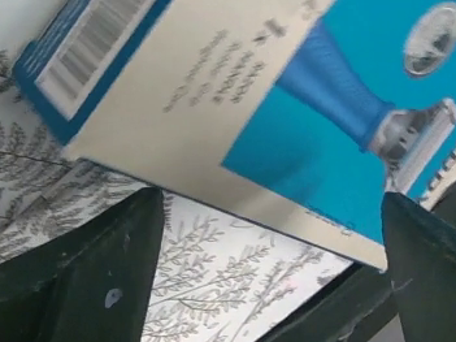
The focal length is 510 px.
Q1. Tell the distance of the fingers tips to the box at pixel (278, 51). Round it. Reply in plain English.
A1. The gap between the jaw tips and the box at pixel (278, 51) is about 0.05m.

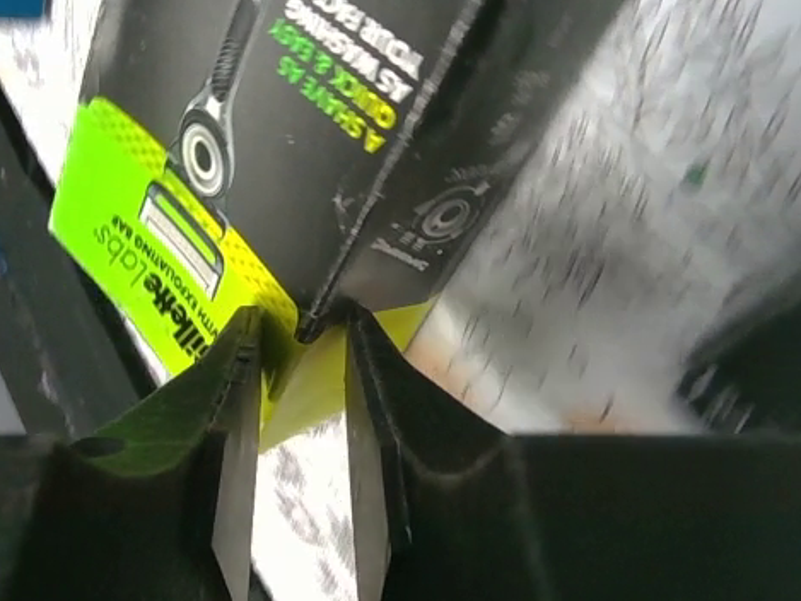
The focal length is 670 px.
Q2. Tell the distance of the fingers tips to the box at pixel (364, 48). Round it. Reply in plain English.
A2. The gap between the jaw tips and the box at pixel (364, 48) is about 0.06m.

